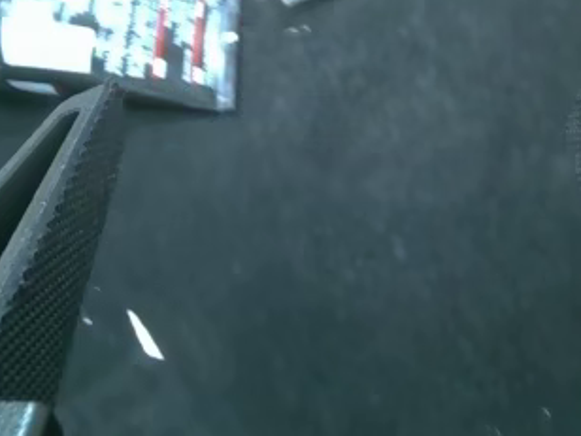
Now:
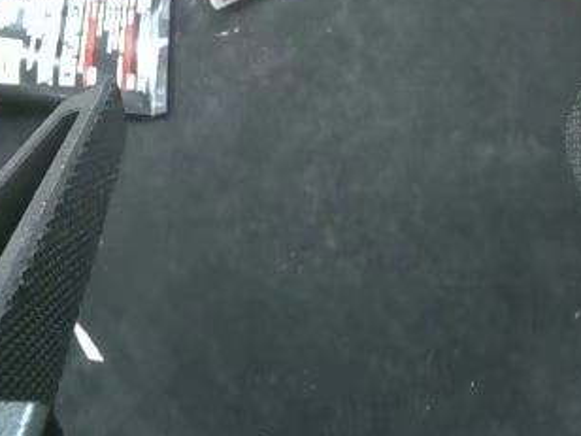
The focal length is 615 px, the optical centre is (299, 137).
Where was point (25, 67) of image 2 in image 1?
[96, 55]
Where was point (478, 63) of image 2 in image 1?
[560, 74]
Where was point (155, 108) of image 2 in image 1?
[222, 104]
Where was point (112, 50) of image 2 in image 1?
[180, 42]
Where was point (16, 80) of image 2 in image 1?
[86, 68]
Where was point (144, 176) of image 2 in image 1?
[208, 172]
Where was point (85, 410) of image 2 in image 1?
[142, 409]
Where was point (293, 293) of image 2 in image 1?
[359, 302]
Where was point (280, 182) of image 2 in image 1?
[348, 186]
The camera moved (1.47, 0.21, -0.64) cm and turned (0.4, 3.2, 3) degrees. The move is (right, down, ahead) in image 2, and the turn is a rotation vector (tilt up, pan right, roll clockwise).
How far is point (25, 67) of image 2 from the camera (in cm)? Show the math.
In image 1: (96, 55)
Lens distortion: small
With the camera's turn undone = (96, 55) rotated by (-0.4, -3.2, -3) degrees = (53, 70)
Shift in x = 53 - 25 = 28 px
Pixels from centre = 53 - 299 = -246 px
Depth = (focal length * move right - pixels from centre * move ahead) / shift = (615 * 1.47 - (-246) * (-0.64)) / 28 = (904.05 - 157.44) / 28 = 746.61 / 28 = 26.7 cm
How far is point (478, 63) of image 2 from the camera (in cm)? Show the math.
In image 1: (560, 74)
Lens distortion: small
With the camera's turn undone = (560, 74) rotated by (-0.4, -3.2, -3) degrees = (517, 67)
Shift in x = 517 - 478 = 39 px
Pixels from centre = 517 - 299 = 218 px
Depth = (focal length * move right - pixels from centre * move ahead) / shift = (615 * 1.47 - 218 * (-0.64)) / 39 = (904.05 - (-139.52)) / 39 = 1043.57 / 39 = 26.8 cm
